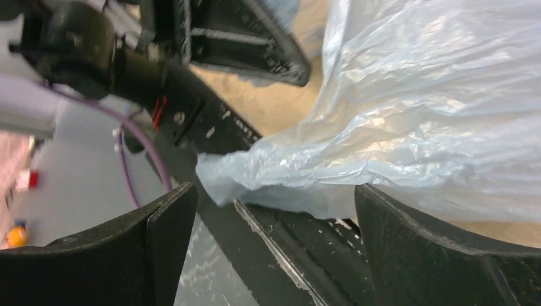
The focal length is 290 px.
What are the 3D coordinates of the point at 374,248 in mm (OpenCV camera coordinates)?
(44, 41, 120)

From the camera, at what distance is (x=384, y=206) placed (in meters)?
0.11

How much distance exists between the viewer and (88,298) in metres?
0.07

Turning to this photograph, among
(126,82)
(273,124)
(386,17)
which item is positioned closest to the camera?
(386,17)

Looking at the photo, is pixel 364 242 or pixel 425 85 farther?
pixel 425 85

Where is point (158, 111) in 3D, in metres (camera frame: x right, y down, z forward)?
(-0.150, -0.056, 0.391)

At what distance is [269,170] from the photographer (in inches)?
9.75

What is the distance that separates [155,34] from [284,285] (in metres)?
0.21

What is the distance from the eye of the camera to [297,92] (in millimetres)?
279

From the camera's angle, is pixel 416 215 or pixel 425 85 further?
pixel 425 85

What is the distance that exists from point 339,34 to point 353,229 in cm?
16.6

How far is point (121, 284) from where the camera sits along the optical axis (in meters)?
0.08

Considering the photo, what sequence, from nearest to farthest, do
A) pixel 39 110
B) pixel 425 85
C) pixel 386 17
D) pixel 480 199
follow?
pixel 480 199 < pixel 425 85 < pixel 386 17 < pixel 39 110

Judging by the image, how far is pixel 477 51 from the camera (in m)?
0.19

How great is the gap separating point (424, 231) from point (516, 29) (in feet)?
0.61

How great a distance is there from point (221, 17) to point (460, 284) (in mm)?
176

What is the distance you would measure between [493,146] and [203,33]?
196 millimetres

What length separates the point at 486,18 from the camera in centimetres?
19.5

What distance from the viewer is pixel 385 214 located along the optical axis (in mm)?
108

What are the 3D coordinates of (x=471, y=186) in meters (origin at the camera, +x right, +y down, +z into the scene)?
(0.131, 0.022, 0.181)

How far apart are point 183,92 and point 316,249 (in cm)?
25.3

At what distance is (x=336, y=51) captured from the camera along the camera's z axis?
9.80 inches

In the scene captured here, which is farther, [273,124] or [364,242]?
[273,124]
